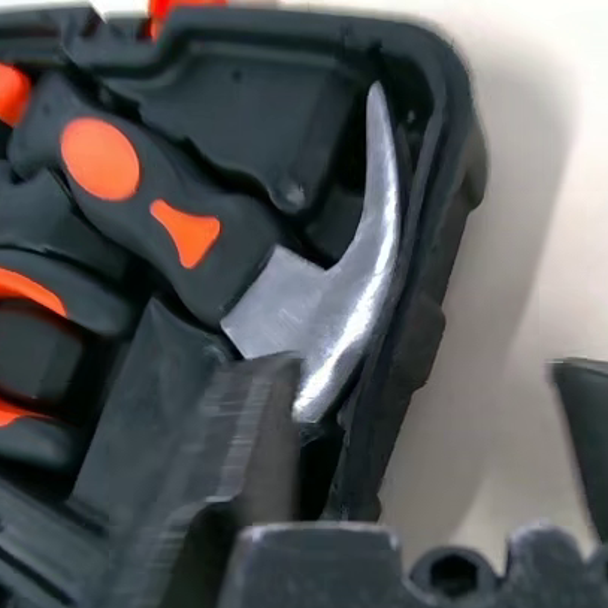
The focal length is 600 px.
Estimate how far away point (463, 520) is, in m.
0.125
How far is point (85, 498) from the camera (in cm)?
14.4
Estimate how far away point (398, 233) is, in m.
0.117
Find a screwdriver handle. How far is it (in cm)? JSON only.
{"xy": [208, 239], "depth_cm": 14.0}
